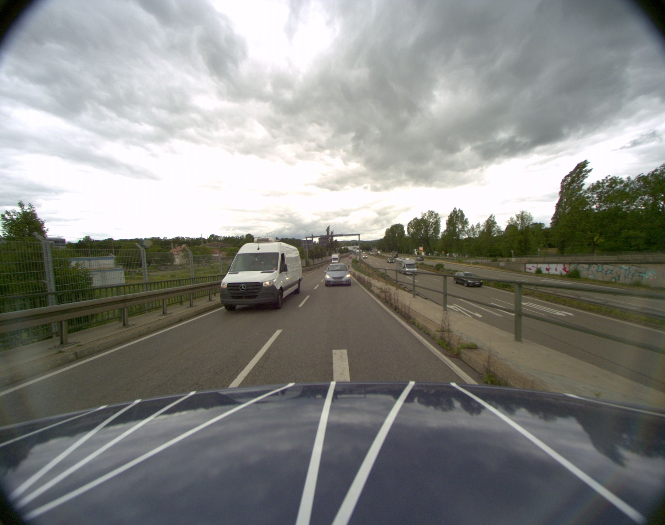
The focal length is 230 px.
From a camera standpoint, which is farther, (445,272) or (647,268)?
(445,272)

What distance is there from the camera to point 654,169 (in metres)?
29.6

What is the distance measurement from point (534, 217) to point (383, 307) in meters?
71.1

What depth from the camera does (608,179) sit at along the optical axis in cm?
3754

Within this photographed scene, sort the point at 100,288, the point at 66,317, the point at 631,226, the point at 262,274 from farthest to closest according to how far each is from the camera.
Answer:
the point at 631,226
the point at 262,274
the point at 100,288
the point at 66,317

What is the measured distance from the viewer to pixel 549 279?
3339cm

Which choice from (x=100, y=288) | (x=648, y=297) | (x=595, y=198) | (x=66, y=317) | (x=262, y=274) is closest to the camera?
(x=66, y=317)

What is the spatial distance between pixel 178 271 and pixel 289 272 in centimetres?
430

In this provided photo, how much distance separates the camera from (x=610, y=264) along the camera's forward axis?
2928cm

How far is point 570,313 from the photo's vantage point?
17.3m

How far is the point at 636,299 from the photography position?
69.4 feet

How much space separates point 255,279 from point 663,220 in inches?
2035

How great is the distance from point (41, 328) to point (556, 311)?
2601 centimetres

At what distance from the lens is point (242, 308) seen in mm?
7472

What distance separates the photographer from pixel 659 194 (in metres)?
28.3

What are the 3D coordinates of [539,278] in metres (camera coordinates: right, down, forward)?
(30.59, 1.90, 34.77)

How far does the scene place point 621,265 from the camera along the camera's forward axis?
28123 mm

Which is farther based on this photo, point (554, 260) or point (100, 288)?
point (554, 260)

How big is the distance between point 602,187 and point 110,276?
59101 millimetres

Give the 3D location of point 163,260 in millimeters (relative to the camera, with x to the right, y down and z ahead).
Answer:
(-6133, -174, 8391)

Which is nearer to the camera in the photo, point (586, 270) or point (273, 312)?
point (273, 312)

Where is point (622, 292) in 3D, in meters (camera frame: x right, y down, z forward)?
(29.40, 2.80, 23.82)

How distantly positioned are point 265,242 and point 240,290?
112 inches
